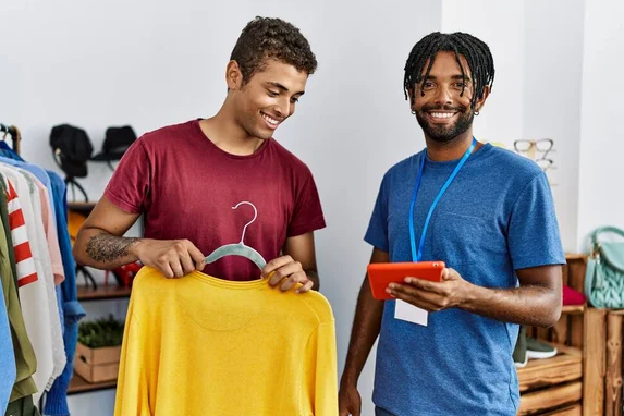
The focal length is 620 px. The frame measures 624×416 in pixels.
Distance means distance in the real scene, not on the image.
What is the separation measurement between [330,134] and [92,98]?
5.29 ft

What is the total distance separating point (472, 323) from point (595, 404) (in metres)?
1.32

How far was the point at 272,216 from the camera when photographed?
168 centimetres

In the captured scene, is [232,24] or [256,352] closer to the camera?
[256,352]

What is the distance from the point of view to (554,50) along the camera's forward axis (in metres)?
2.81

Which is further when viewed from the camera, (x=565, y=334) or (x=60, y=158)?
(x=60, y=158)

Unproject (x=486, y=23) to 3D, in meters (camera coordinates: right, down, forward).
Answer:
(0.71, -0.75, 2.55)

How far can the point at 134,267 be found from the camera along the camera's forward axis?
11.1ft

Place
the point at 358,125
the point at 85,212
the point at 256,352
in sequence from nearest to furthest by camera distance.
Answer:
the point at 256,352 → the point at 358,125 → the point at 85,212

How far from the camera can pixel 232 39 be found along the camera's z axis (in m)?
3.74

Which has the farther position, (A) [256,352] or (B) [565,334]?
(B) [565,334]

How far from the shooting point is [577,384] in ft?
8.26

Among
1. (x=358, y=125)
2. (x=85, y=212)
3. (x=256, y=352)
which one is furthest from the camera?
(x=85, y=212)

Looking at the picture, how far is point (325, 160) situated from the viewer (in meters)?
2.63

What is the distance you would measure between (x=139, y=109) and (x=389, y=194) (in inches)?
88.8

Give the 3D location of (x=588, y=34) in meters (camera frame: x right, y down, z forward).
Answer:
(1.22, -0.77, 2.76)

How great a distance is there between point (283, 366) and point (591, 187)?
1.96m

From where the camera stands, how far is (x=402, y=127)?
2.31 meters

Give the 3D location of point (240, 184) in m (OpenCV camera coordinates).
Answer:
(-0.19, -0.06, 1.64)

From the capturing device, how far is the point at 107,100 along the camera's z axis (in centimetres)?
352

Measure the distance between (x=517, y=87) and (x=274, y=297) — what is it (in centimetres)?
191

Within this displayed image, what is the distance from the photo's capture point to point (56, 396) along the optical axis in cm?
230

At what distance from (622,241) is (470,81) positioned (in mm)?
1704
